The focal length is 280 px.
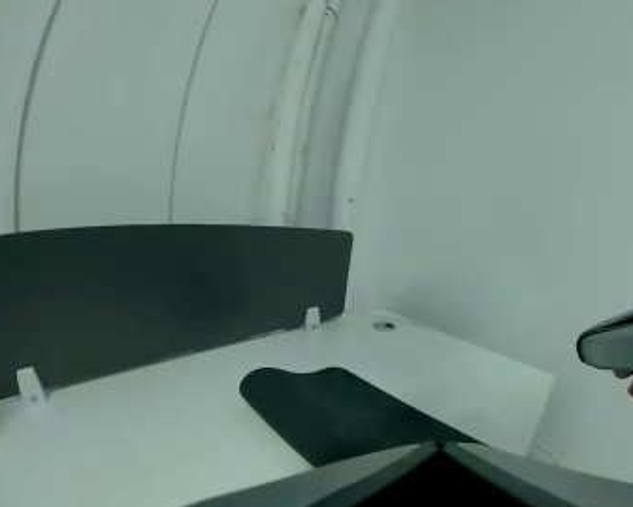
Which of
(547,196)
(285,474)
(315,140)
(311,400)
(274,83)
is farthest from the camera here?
(315,140)

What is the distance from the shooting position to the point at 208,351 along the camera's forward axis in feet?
1.967

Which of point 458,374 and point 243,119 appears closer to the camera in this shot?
point 458,374

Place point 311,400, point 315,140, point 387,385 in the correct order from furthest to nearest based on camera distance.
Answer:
1. point 315,140
2. point 387,385
3. point 311,400

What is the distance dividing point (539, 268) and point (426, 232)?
352 millimetres

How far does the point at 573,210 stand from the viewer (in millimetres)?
490

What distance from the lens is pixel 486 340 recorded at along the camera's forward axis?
654mm

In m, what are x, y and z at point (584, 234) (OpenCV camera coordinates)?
(0.600, -0.077, 0.467)

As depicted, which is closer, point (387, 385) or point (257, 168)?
point (387, 385)

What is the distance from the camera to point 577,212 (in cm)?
48.3

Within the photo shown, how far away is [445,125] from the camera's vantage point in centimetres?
76.7

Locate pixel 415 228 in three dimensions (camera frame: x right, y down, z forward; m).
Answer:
(0.295, -0.083, 0.848)

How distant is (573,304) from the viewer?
1.566 feet

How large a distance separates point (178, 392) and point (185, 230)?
0.872ft

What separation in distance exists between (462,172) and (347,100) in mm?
382

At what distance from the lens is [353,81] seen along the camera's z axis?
78.9 cm

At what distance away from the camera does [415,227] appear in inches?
33.38

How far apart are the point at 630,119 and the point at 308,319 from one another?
941 millimetres

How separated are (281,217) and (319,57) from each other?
15.67 inches

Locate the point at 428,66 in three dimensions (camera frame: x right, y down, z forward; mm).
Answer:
(301, -613, 813)

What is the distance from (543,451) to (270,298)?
855 millimetres

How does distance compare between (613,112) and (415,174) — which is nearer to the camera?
(613,112)

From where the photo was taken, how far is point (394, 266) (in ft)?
2.988
